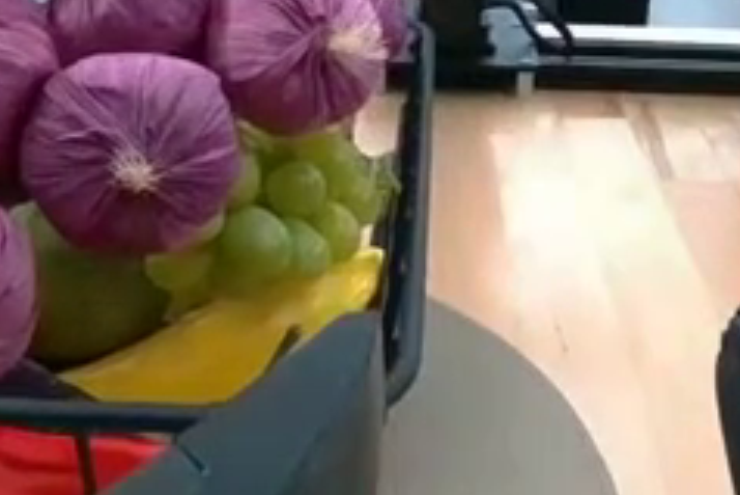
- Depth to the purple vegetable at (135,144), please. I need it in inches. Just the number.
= 9.0
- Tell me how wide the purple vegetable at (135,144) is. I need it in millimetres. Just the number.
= 48
